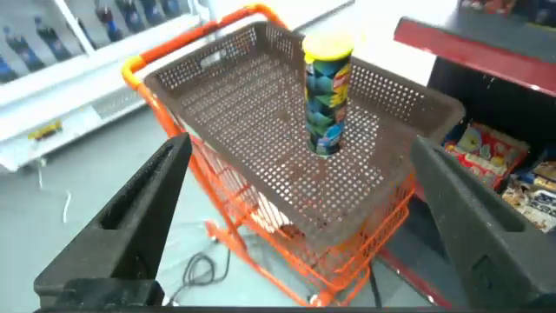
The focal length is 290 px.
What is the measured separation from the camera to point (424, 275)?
0.96 meters

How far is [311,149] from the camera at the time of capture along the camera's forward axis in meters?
0.53

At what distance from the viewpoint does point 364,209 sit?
0.39 m

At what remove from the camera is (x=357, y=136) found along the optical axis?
21.33 inches

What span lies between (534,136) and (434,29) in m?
0.39

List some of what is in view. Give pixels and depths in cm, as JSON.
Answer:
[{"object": "chip can", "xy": [327, 96], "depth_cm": 42.1}]

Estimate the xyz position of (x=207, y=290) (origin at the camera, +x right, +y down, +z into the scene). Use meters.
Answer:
(-0.250, 0.468, 1.016)

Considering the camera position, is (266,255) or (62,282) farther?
(266,255)

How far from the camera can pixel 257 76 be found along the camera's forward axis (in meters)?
0.67

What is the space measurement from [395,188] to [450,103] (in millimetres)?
201

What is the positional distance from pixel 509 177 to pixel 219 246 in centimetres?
92.6

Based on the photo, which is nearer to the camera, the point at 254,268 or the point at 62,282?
the point at 62,282

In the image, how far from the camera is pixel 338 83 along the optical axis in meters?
0.41

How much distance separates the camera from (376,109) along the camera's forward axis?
581 mm

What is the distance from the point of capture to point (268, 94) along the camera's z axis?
2.079 ft

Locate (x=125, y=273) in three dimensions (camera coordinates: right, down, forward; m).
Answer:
(-0.039, 0.030, 0.074)

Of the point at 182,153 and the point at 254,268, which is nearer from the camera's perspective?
the point at 182,153

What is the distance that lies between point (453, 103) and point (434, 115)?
0.03 m
